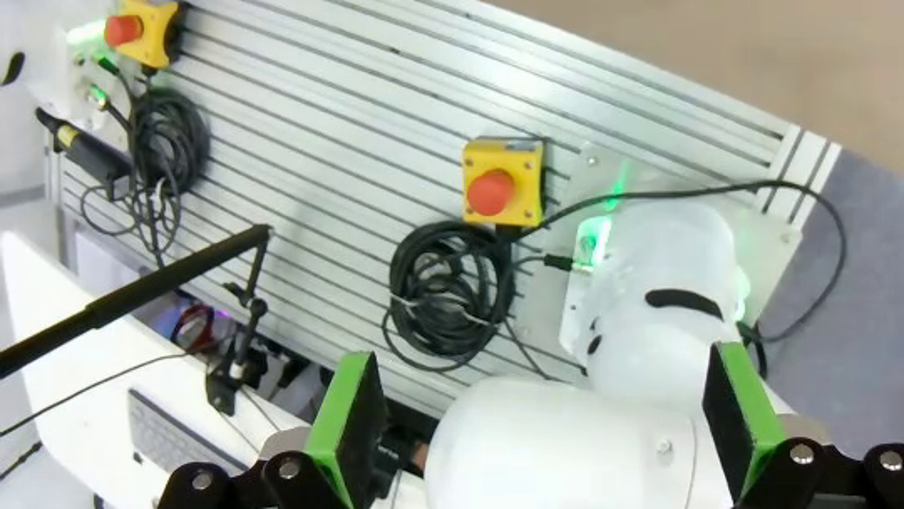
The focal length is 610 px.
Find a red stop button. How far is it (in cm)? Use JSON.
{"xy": [489, 196], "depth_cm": 53.3}
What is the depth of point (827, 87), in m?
0.41
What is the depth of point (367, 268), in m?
0.70
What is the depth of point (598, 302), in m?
0.49
